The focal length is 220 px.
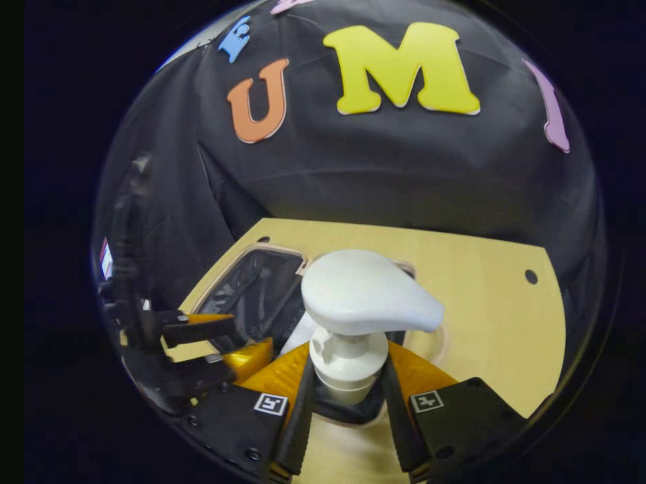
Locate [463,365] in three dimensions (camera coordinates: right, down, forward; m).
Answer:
(0.224, 0.223, 0.248)

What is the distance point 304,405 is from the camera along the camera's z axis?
0.221ft

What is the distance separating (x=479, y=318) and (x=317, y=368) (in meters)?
0.366

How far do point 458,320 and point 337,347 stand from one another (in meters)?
0.342

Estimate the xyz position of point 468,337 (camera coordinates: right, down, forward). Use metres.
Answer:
(0.250, 0.183, 0.287)

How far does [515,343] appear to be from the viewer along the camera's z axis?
0.763 feet

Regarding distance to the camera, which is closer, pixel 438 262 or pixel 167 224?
pixel 438 262

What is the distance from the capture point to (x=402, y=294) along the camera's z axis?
0.076m

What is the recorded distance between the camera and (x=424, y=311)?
0.230 ft

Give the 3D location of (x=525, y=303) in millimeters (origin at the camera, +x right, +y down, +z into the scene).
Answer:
(401, 129, 284)

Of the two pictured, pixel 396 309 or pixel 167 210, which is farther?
pixel 167 210

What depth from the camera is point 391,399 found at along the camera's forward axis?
6.7cm

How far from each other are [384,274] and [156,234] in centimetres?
95.8

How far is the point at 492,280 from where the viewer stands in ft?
1.186

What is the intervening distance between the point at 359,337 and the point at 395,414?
44mm

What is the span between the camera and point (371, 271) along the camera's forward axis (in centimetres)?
8.8

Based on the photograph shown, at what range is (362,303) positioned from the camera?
0.238ft

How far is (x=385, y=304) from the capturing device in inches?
2.82

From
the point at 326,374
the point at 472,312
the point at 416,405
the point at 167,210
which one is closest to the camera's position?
the point at 416,405

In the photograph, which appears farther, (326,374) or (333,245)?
(333,245)

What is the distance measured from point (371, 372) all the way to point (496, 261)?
0.484 metres

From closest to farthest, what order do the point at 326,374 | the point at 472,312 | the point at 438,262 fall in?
the point at 326,374, the point at 472,312, the point at 438,262

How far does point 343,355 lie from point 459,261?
45.1 cm
